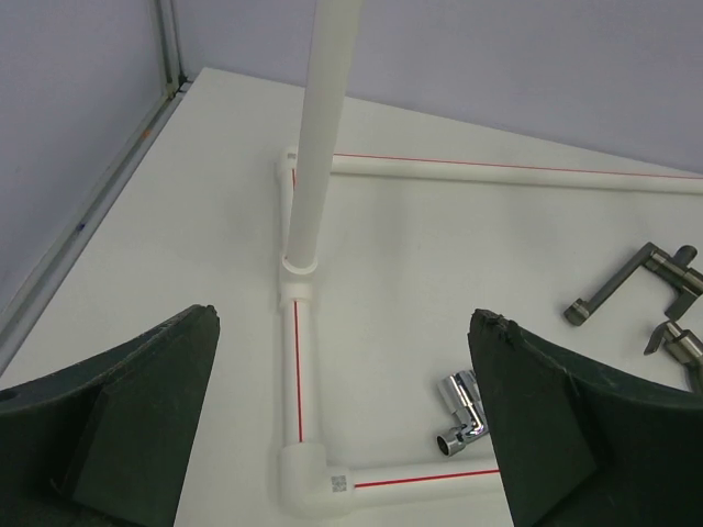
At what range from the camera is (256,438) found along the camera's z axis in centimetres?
34.0

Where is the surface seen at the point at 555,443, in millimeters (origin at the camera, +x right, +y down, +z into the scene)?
(42, 37, 88)

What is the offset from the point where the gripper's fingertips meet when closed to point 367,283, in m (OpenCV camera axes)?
(0.019, 0.001, 0.304)

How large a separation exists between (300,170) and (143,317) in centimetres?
20.4

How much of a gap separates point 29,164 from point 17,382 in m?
0.21

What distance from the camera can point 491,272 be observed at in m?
0.49

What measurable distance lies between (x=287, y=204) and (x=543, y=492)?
0.42 meters

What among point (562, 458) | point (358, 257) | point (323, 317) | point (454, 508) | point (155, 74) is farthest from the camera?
point (155, 74)

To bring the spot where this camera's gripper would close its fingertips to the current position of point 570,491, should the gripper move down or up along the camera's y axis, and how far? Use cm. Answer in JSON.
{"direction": "down", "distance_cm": 2.5}

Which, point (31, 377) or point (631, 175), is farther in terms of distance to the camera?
point (631, 175)

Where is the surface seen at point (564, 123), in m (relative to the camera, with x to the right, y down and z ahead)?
(0.334, -0.225, 0.675)

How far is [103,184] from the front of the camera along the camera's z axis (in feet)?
1.69

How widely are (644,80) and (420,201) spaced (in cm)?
38.5

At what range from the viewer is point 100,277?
0.41 metres

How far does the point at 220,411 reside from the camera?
34.8 centimetres

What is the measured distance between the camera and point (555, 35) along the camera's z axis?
58.0 cm

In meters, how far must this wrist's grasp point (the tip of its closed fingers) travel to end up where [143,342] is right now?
0.06

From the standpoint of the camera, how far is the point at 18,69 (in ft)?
1.25

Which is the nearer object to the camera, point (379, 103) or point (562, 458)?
point (562, 458)

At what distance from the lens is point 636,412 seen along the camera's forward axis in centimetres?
6.3

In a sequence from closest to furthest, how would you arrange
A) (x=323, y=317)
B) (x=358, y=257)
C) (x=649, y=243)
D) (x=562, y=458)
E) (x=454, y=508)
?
(x=562, y=458)
(x=454, y=508)
(x=323, y=317)
(x=358, y=257)
(x=649, y=243)

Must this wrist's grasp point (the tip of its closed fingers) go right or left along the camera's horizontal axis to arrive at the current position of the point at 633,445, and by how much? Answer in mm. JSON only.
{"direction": "right", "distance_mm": 45}

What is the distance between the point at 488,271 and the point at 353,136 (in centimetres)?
27.0

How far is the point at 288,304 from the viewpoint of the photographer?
0.39 m

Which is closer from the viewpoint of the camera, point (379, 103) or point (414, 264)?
point (414, 264)

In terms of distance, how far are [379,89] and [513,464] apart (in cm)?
64.1

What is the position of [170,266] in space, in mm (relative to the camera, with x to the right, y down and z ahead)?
(-180, 0, 426)
